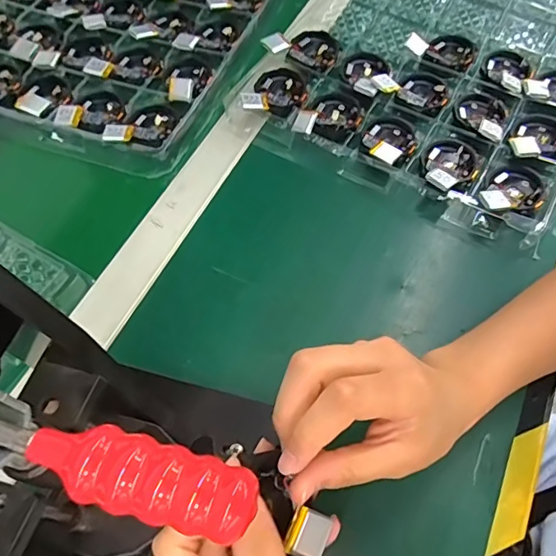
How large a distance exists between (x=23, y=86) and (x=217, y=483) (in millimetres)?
497

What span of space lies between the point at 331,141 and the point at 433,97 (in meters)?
0.115

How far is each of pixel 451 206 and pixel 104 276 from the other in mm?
284

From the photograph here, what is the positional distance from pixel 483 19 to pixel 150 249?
0.430 metres

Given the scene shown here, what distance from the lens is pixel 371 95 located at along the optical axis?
1.494 ft

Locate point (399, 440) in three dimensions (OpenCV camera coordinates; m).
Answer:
(0.060, 0.079, 0.239)

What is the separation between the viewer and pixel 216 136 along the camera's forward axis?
460 mm

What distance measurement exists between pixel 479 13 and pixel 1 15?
51.2 cm

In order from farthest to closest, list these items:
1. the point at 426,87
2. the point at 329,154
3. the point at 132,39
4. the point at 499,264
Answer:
the point at 132,39
the point at 426,87
the point at 329,154
the point at 499,264

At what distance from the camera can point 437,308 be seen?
368 millimetres

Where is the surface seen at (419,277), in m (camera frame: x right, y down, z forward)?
(0.110, 0.000, 0.380)

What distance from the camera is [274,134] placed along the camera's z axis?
1.485 ft

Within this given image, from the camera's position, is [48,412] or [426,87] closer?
[48,412]

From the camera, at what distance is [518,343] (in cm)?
29.6

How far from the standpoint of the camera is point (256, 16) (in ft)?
1.770

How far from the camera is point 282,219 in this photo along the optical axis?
0.422m

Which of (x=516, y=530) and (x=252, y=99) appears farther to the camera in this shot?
(x=252, y=99)

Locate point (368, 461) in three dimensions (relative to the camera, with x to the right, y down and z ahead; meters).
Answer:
(0.044, 0.087, 0.234)

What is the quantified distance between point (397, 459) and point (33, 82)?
1.608 feet

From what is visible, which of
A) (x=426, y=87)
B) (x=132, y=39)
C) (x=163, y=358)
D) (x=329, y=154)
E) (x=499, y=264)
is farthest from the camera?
(x=132, y=39)

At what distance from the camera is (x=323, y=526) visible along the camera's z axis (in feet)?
0.794

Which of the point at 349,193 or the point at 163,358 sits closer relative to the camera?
the point at 163,358

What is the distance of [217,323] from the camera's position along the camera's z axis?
1.225ft
